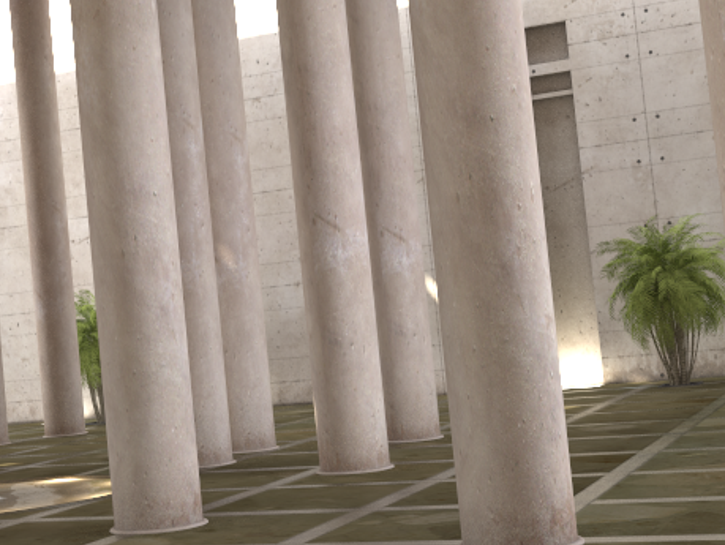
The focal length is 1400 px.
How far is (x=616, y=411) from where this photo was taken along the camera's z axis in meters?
21.3

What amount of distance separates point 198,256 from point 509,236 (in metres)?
8.93

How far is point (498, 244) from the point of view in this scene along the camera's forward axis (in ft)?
31.8

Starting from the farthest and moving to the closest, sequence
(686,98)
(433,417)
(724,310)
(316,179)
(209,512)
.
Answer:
(686,98), (724,310), (433,417), (316,179), (209,512)

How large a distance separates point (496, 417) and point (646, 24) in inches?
786

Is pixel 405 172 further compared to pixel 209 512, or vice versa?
pixel 405 172

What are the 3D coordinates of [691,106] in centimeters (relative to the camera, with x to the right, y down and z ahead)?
(636, -323, 2788)

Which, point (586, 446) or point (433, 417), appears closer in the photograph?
point (586, 446)

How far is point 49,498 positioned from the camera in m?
15.7

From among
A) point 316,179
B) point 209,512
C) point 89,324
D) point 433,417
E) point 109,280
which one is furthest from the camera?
point 89,324

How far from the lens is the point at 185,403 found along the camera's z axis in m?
12.4

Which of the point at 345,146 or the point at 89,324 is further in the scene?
the point at 89,324

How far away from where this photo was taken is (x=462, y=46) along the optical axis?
9758 mm

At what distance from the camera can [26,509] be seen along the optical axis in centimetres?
1457

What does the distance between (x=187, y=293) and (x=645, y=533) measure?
29.8 ft

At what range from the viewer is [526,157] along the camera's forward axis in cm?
985

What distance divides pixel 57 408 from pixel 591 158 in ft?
38.4

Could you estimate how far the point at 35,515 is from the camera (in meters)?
14.2

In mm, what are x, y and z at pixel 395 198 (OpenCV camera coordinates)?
(443, -1016, 19234)

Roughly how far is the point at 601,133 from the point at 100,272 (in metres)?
17.8

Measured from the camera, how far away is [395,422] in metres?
19.2

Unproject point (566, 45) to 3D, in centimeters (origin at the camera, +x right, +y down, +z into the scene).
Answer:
(412, -463, 2892)

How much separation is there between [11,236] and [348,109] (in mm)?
19261
